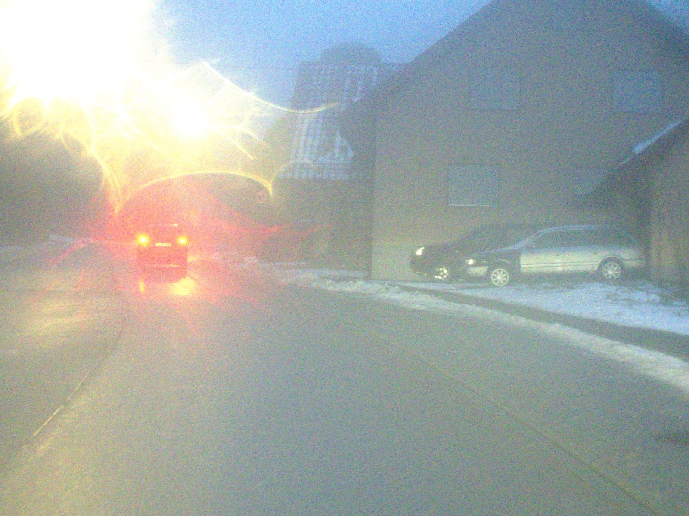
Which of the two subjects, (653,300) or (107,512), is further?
(653,300)

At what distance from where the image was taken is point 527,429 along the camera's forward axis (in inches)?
457

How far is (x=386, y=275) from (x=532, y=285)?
7856 mm

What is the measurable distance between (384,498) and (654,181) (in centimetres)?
3003

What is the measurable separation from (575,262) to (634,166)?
291 cm

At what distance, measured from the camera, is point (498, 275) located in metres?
35.9

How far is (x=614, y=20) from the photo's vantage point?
4133 centimetres

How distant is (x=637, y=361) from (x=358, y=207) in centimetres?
3261

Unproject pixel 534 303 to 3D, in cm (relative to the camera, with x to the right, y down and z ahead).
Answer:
(381, 91, 2954)

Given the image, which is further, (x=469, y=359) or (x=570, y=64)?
(x=570, y=64)

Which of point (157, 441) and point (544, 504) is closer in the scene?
point (544, 504)

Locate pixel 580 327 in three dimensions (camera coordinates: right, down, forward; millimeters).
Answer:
(3585, 1051, 22377)

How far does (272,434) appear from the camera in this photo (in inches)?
442

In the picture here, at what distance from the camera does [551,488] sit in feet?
29.6

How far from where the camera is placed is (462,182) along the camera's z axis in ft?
136

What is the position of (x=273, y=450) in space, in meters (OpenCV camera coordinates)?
(-0.51, 1.36, 10.51)

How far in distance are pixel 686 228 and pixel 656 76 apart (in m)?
7.62

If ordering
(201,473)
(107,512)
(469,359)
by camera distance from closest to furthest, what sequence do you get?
1. (107,512)
2. (201,473)
3. (469,359)

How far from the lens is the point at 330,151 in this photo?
163 ft

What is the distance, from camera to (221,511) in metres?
8.32

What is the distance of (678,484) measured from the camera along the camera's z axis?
9.05 m

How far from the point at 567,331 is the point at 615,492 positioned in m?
13.7

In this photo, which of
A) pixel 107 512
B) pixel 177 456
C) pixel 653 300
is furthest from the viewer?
pixel 653 300
